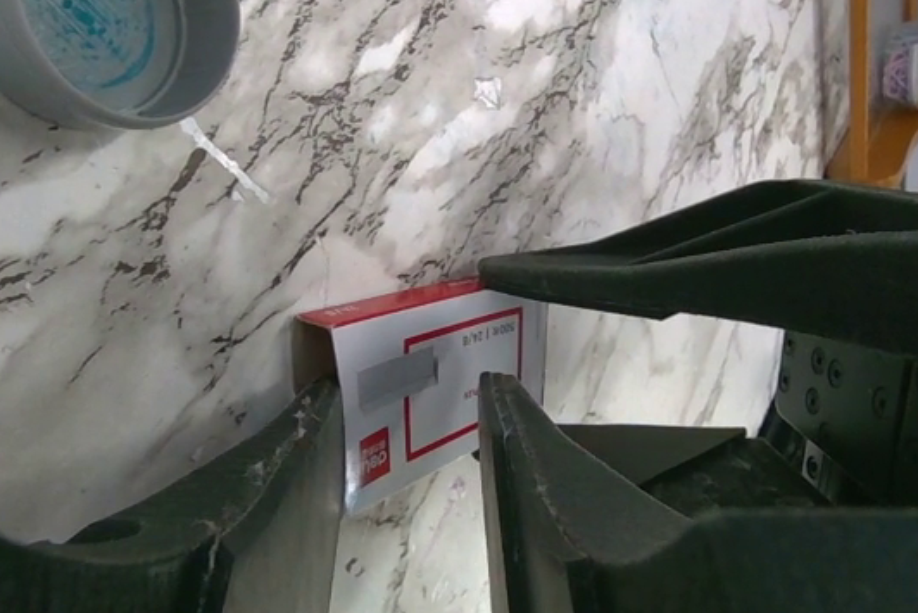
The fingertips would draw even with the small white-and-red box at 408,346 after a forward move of 0.010 metres.
